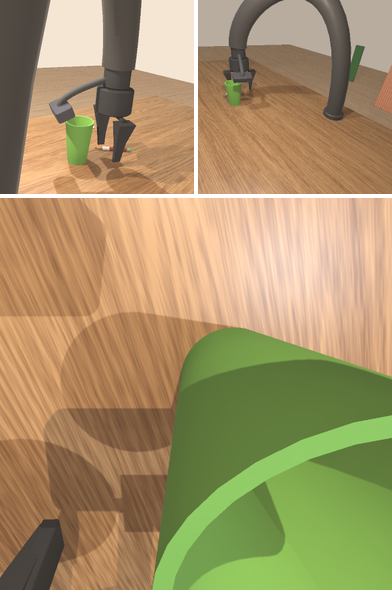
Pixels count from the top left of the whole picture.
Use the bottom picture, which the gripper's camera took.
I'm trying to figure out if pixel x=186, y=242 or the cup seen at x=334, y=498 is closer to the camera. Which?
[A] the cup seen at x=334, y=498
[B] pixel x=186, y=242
[A] the cup seen at x=334, y=498
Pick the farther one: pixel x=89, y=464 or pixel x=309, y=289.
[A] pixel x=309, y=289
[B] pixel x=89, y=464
[B] pixel x=89, y=464
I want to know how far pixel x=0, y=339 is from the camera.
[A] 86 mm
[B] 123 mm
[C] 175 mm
[B] 123 mm
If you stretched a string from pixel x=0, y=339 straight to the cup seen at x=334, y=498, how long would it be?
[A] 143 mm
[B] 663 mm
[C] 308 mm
[A] 143 mm
